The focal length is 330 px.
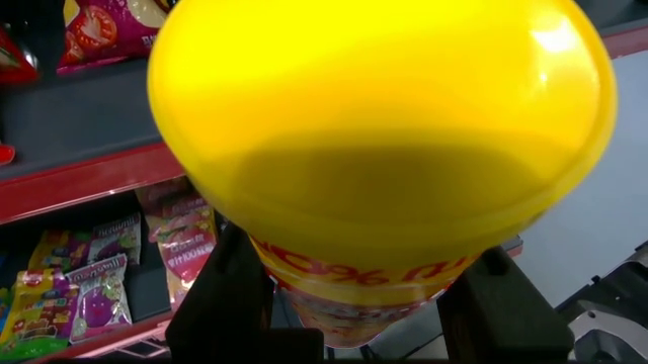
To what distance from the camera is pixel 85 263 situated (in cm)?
66.8

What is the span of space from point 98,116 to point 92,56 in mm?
111

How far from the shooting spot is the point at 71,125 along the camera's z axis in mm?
350

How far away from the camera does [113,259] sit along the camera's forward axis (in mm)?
654

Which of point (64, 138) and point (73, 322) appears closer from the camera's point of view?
point (64, 138)

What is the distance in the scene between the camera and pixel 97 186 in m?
0.330

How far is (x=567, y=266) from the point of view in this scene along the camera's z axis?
4.252 ft

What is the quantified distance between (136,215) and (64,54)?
411mm

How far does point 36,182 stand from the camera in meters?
0.313

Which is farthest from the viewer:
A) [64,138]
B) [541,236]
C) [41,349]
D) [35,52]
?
[541,236]

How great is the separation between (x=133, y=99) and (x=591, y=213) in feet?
5.758

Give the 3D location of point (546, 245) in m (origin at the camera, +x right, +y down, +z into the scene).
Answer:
(0.882, 0.239, 1.334)

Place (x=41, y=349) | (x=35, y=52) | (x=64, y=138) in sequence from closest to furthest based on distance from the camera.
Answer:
(x=64, y=138) → (x=35, y=52) → (x=41, y=349)

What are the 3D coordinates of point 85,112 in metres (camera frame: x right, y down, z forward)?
(-0.269, -0.082, 0.364)

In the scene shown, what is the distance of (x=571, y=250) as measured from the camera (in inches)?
52.59

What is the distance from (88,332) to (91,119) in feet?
1.466

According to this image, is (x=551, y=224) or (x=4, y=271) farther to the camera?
(x=551, y=224)

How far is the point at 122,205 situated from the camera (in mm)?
764

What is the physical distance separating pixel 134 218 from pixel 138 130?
47.9cm

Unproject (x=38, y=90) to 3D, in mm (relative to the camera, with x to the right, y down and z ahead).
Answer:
(-346, -115, 393)

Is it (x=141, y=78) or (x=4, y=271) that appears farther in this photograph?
(x=4, y=271)

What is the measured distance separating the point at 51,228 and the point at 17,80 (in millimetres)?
456

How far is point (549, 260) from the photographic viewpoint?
51.15 inches
